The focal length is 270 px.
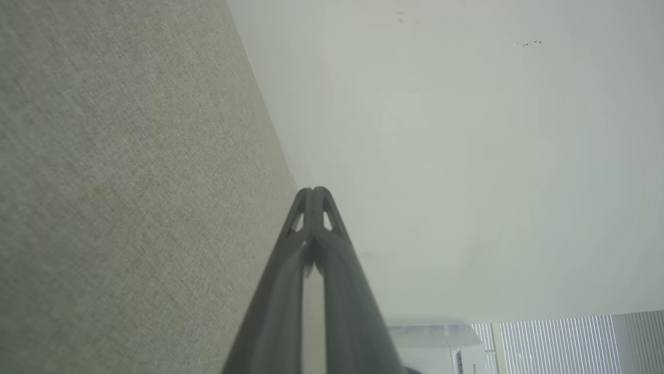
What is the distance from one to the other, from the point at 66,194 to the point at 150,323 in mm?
90

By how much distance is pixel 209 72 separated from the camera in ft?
0.754

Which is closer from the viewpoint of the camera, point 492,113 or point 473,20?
point 473,20

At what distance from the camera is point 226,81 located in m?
0.254

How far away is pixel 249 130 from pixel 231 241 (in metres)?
0.122

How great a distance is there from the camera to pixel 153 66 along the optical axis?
0.171 m

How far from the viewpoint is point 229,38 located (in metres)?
0.269

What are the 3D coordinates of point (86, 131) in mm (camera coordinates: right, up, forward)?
(-126, 29, 129)

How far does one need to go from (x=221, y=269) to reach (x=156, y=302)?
6.2 centimetres

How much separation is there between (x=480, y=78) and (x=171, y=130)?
1.609 feet

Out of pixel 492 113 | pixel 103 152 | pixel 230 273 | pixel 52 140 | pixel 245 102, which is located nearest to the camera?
pixel 52 140

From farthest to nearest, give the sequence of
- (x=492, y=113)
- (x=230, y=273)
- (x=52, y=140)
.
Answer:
(x=492, y=113)
(x=230, y=273)
(x=52, y=140)

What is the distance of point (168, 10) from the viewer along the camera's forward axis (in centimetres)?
18.6

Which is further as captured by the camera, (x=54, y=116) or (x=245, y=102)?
(x=245, y=102)

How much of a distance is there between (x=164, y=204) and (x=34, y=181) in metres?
0.069

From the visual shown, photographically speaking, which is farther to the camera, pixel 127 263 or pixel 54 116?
pixel 127 263

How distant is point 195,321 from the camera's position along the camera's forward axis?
0.193m

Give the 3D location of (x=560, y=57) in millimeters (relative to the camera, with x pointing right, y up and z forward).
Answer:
(391, 221, 434)

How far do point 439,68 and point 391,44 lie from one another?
0.308ft

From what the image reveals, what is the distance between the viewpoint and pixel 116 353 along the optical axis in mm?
140

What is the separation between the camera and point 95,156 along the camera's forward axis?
132 millimetres

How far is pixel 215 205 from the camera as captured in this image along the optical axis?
0.223 metres

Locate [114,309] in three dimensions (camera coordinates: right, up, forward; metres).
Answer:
(-0.118, -0.067, 0.140)
